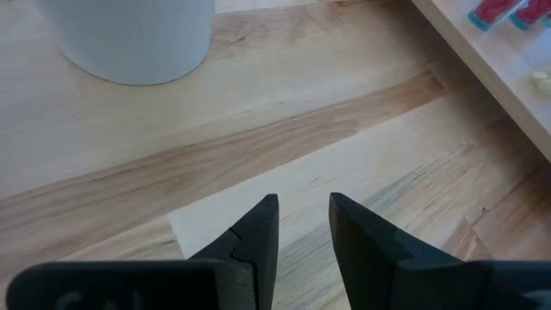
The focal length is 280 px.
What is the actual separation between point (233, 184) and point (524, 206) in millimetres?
230

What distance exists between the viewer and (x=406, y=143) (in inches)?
8.25

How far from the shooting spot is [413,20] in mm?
286

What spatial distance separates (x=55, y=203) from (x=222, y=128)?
0.09 m

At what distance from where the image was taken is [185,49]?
0.16 meters

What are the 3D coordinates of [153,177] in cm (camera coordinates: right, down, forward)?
(-6.5, 1.1, 14.5)

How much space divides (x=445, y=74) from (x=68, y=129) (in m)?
0.30

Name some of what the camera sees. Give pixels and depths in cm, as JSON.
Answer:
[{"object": "white plant pot", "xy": [129, 39], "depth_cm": 13.1}]

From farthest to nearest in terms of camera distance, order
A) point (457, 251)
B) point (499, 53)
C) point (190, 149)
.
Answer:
point (499, 53), point (457, 251), point (190, 149)

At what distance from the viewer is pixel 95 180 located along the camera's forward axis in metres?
0.14

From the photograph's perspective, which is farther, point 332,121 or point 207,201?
point 332,121

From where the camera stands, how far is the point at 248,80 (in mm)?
190

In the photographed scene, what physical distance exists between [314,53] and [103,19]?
0.15 metres

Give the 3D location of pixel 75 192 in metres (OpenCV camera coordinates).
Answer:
(-0.096, 0.017, 0.131)

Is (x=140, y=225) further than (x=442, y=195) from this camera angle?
No

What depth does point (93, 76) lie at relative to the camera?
0.16 m

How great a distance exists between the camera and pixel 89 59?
14.5 centimetres

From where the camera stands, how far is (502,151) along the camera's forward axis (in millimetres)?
239
